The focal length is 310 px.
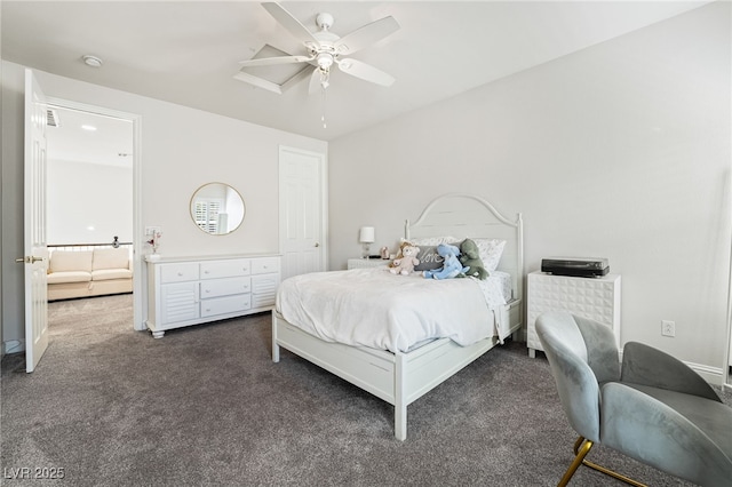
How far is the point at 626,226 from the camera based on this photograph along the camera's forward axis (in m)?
2.58

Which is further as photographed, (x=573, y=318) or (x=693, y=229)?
(x=693, y=229)

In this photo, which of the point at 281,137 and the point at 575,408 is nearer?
the point at 575,408

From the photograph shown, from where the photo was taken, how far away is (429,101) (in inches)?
147

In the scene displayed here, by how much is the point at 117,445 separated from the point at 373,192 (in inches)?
149

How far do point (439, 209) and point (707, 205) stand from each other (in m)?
2.21

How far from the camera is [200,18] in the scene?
229 cm

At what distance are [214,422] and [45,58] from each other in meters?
3.56

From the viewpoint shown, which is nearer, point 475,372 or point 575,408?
point 575,408

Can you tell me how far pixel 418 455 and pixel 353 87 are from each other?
331cm

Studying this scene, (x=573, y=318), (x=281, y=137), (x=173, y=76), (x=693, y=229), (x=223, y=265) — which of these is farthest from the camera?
(x=281, y=137)

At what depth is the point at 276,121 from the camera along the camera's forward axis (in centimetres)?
441

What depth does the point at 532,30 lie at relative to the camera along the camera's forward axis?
8.08 ft

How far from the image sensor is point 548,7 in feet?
7.26

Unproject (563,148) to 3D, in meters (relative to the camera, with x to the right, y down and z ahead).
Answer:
(1.84, -0.89, 2.89)

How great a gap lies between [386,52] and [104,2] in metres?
2.06

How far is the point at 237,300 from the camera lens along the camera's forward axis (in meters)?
3.92

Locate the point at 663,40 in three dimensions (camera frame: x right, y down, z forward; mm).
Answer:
(2317, -1579, 2402)

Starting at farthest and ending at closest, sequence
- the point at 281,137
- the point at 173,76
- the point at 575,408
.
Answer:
1. the point at 281,137
2. the point at 173,76
3. the point at 575,408

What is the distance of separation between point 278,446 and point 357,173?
3.92 m

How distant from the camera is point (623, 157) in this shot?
2580 millimetres

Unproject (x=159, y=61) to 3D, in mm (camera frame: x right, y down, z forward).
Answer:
(-1907, -1685, 2854)

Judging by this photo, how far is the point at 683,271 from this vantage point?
235 cm
